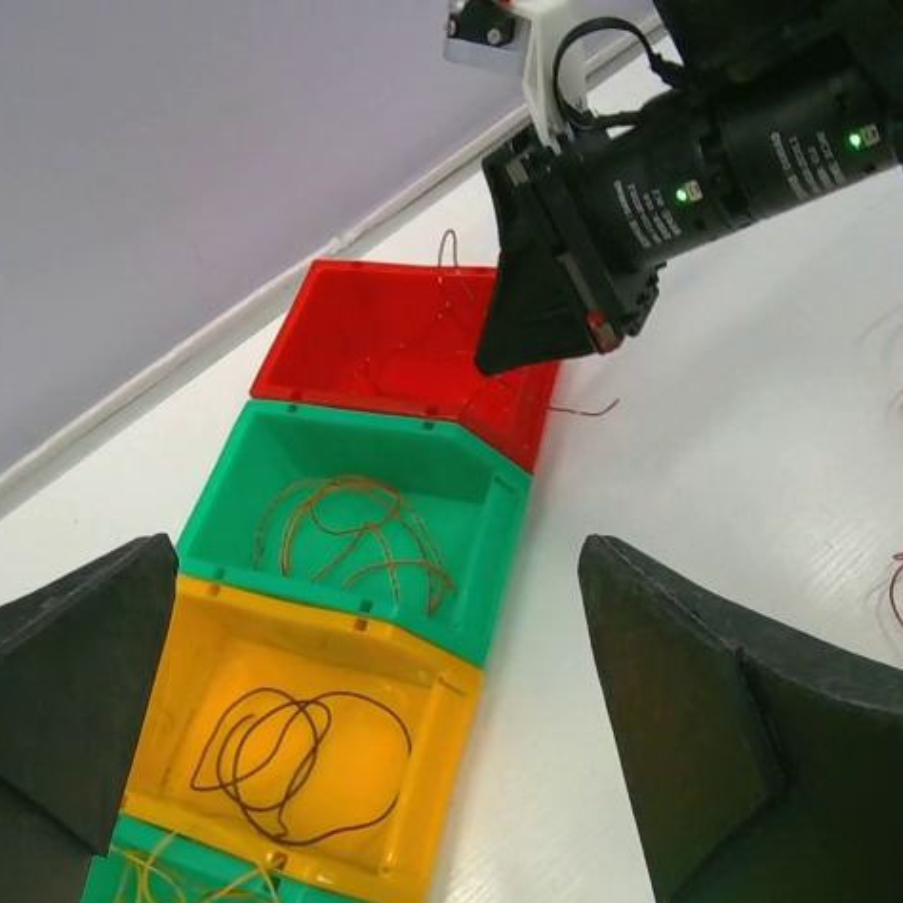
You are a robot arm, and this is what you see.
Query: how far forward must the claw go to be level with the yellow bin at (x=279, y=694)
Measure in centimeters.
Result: 9.1
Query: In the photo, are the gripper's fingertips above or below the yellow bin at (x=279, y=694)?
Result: above
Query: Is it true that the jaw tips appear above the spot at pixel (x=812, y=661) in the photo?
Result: yes
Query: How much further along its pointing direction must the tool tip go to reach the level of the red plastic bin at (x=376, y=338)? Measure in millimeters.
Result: 340
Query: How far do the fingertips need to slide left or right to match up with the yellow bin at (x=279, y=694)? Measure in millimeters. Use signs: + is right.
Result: -68
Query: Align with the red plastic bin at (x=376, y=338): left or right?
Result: left
